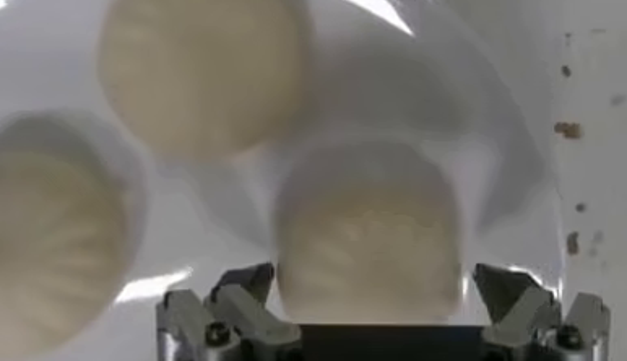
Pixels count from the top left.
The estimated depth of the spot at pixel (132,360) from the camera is 23.6 centimeters.
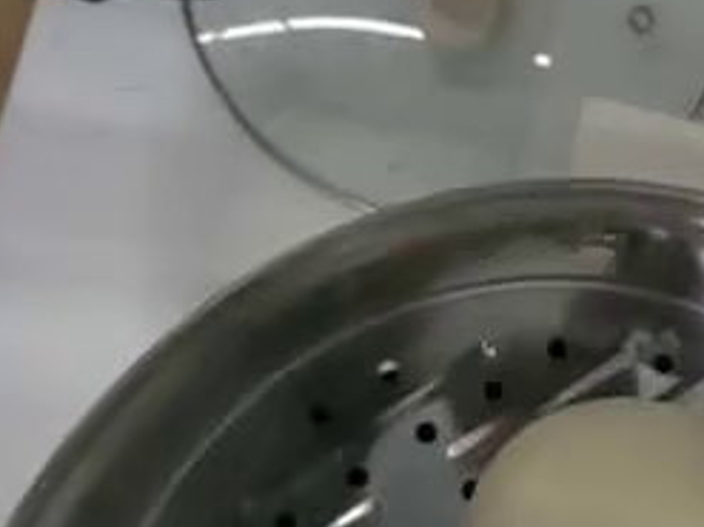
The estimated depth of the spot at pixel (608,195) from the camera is 24.4 centimeters.
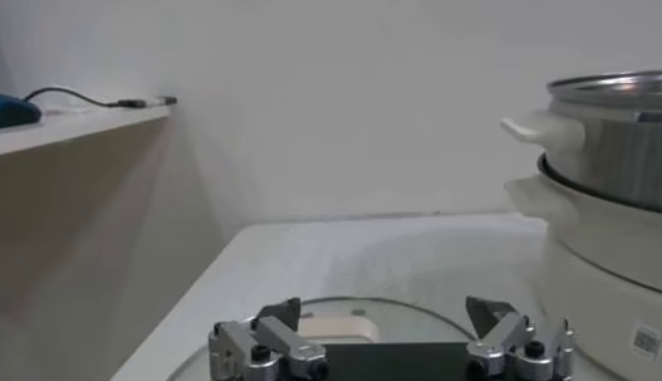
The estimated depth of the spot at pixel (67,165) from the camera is 73.7 centimeters.
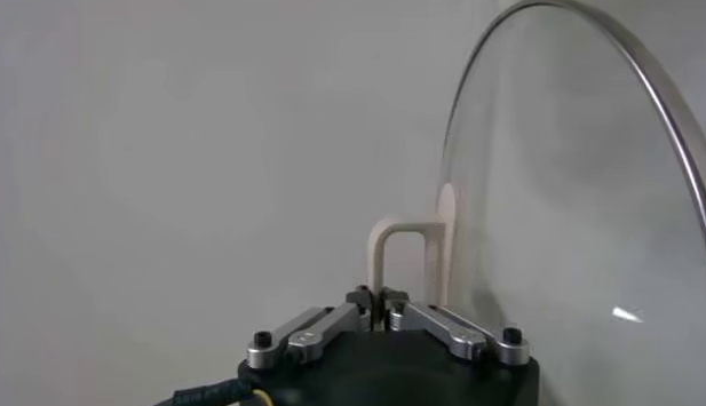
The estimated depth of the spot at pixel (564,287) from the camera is 33.1 centimeters.
